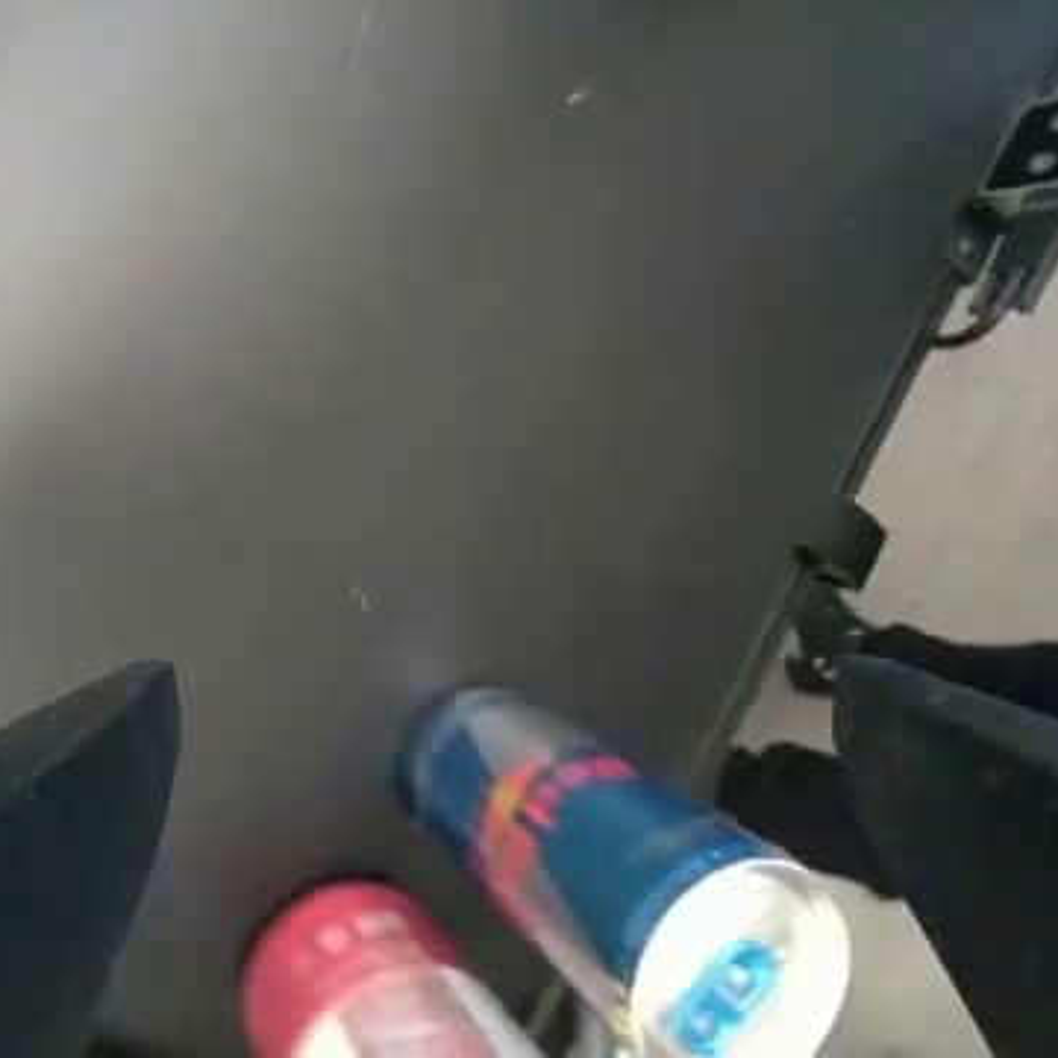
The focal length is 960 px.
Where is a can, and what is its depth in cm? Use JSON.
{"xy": [686, 927], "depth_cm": 18.1}
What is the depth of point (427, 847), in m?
0.308
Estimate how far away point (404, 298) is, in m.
0.286
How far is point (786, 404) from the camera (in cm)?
33.9
